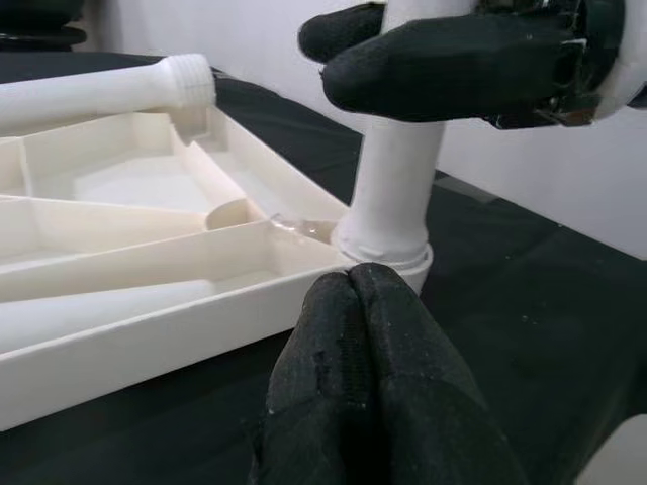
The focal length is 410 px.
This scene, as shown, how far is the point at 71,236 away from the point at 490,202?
339 millimetres

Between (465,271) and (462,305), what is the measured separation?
3.9cm

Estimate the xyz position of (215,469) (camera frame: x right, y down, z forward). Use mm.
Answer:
(-44, 87, 158)

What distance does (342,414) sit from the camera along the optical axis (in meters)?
0.06

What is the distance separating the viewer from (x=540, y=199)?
1.241 feet

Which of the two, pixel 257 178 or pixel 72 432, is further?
pixel 257 178

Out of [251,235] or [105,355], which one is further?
[251,235]

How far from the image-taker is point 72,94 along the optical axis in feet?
1.08

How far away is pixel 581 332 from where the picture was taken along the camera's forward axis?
24.4 centimetres

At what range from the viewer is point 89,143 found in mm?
329

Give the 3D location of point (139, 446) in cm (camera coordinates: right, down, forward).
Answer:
(-7.6, 8.0, 16.3)

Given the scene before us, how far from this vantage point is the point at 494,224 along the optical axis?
0.35 meters

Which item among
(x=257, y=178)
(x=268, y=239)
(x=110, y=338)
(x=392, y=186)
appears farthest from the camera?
(x=257, y=178)

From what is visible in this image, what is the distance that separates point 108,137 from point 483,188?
34.8 centimetres

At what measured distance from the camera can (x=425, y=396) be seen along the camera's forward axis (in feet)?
0.19

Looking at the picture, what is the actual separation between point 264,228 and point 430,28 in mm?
153

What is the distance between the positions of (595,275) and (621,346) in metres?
0.07

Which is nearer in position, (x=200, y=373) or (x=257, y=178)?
(x=200, y=373)

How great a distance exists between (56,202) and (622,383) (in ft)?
1.07

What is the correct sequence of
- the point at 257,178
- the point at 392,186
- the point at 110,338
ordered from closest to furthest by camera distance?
the point at 110,338, the point at 392,186, the point at 257,178

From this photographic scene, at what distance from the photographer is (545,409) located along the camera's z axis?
0.639ft

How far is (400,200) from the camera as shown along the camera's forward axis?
0.20 meters

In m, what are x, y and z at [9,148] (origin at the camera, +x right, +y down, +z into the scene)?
(-0.233, -0.070, 0.298)
